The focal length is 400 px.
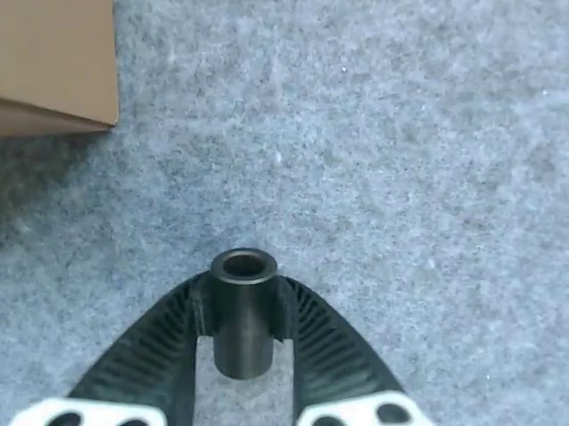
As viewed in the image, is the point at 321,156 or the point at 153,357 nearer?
the point at 153,357

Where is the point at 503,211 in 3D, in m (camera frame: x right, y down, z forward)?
(0.072, 0.001, 0.130)

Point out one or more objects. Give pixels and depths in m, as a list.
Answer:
- held sleeve (242, 333): 0.110 m

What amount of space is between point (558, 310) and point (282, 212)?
0.315ft

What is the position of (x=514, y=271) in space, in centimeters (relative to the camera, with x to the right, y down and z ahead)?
(7.7, 2.1, 13.1)

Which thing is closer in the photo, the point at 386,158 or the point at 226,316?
the point at 226,316

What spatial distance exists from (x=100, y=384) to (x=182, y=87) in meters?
0.090

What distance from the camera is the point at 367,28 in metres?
0.127

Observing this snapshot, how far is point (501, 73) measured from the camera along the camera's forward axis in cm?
12.6

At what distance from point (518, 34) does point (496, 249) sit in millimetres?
68

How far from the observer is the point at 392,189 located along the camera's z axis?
13.1 cm

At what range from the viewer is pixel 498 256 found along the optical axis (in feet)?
0.430

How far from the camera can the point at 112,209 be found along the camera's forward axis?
135 mm

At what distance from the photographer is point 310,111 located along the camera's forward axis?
0.426 feet

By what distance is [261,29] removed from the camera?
0.421 ft

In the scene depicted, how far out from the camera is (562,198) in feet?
0.422

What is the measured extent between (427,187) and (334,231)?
33 millimetres

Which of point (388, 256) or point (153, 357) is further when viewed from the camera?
point (388, 256)
